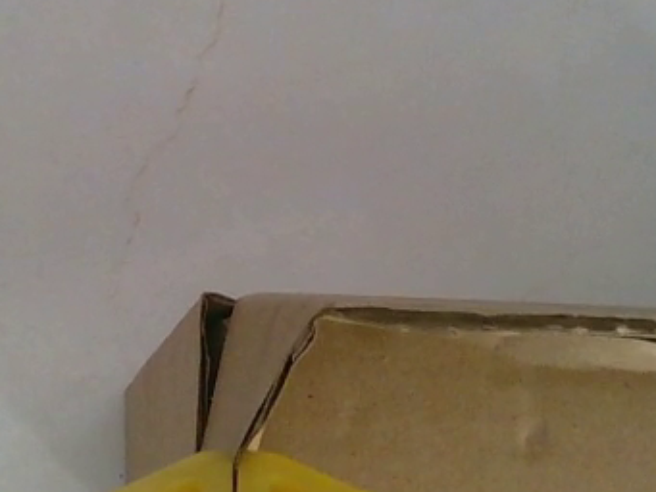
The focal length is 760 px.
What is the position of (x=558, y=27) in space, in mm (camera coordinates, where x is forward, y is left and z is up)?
(390, -114, 109)

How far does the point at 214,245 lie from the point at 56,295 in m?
0.064

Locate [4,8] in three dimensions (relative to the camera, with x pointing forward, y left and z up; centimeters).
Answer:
(29.9, 13.5, 10.0)

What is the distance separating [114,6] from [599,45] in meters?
0.240

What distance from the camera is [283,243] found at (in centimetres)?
30.8

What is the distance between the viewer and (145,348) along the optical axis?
277 mm

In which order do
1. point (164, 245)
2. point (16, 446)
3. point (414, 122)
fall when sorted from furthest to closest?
point (414, 122) → point (164, 245) → point (16, 446)

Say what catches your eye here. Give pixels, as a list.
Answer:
- box [549,425]

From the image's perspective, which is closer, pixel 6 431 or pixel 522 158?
pixel 6 431

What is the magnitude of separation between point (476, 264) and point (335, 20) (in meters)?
0.127

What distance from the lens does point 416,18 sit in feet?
1.195

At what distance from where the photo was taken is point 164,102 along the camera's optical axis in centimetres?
31.0

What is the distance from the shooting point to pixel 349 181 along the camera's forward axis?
12.82 inches

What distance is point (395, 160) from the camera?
336 millimetres

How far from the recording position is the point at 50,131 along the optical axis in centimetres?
29.0

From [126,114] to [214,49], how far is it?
52 mm

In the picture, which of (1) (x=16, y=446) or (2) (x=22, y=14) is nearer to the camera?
(1) (x=16, y=446)

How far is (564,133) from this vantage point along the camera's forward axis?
37.0cm
